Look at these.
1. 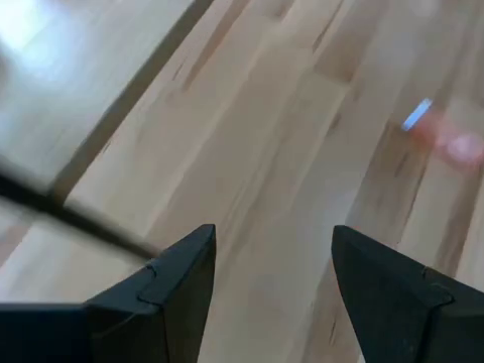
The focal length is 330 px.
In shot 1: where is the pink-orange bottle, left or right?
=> Right
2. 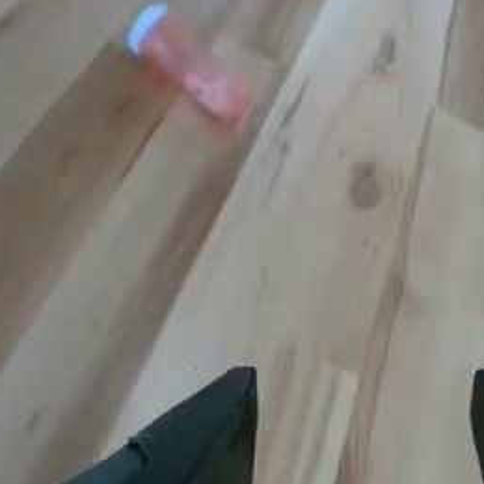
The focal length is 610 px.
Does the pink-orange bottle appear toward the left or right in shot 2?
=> Left
